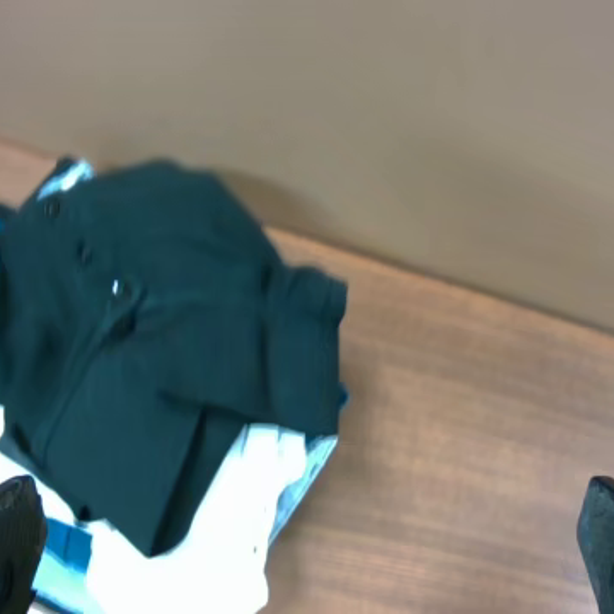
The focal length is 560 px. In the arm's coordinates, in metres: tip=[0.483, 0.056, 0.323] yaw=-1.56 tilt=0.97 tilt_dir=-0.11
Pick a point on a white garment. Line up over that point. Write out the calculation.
White garment: pixel (203, 579)
Where the gripper would land: (239, 573)
Gap right in the image ≈ -0.018 m
Gap up in the image ≈ -0.004 m
Image right, in the arm's axes = (cos(yaw), sin(yaw)) = (cos(-1.56), sin(-1.56)) = (0.011, -1.000)
Image up, in the arm's axes = (-sin(yaw), cos(yaw)) = (1.000, 0.011)
Move = gap right × image right + gap up × image up = -0.018 × (0.011, -1.000) + (-0.004) × (1.000, 0.011) = (-0.004, 0.018) m
New position = tip + move = (0.483, 0.056) + (-0.004, 0.018) = (0.479, 0.074) m
Distance to move = √((-0.004)² + 0.018²) = 0.018 m
Lined up to begin with (within 0.02 m)? 0.018 < 0.02, so yes
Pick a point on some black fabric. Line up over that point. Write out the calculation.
Black fabric: pixel (139, 330)
Where the gripper would land: (239, 573)
Gap right in the image ≈ -0.061 m
Gap up in the image ≈ 0.105 m
Image right, in the arm's axes = (cos(yaw), sin(yaw)) = (cos(-1.56), sin(-1.56)) = (0.011, -1.000)
Image up, in the arm's axes = (-sin(yaw), cos(yaw)) = (1.000, 0.011)
Move = gap right × image right + gap up × image up = -0.061 × (0.011, -1.000) + 0.105 × (1.000, 0.011) = (0.104, 0.062) m
New position = tip + move = (0.483, 0.056) + (0.104, 0.062) = (0.587, 0.118) m
Distance to move = √(0.104² + 0.062²) = 0.121 m
Lined up to begin with (within 0.02 m)? 0.121 ≥ 0.02, so no
